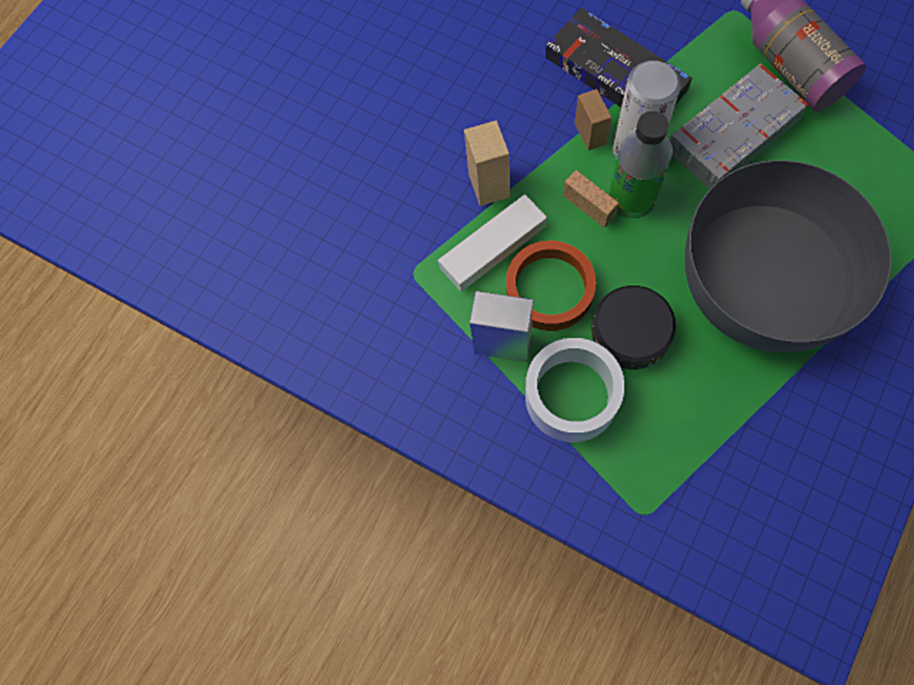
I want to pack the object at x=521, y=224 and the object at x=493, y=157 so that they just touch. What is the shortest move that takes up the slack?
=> 1.7 cm.
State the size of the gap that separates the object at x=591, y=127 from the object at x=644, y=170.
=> 4.7 cm.
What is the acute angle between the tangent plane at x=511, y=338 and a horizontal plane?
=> 90°.
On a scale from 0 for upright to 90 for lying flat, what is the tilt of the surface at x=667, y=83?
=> 89°.
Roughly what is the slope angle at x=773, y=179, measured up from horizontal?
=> 82°.
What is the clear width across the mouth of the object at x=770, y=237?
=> 19.7 cm.
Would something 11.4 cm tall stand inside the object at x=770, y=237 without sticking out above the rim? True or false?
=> False.
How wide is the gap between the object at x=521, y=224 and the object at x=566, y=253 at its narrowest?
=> 1.3 cm.
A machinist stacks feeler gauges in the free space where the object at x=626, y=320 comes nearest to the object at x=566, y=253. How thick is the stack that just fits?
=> 0.9 cm.
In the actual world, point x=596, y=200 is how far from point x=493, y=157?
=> 12.7 cm.
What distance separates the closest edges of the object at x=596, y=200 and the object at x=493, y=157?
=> 6.1 cm.
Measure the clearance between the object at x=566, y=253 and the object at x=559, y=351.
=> 2.6 cm.
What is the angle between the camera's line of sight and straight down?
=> 19°.
